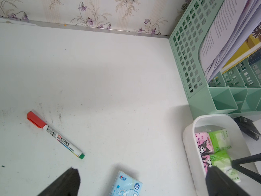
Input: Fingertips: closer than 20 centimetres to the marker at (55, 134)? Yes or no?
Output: no
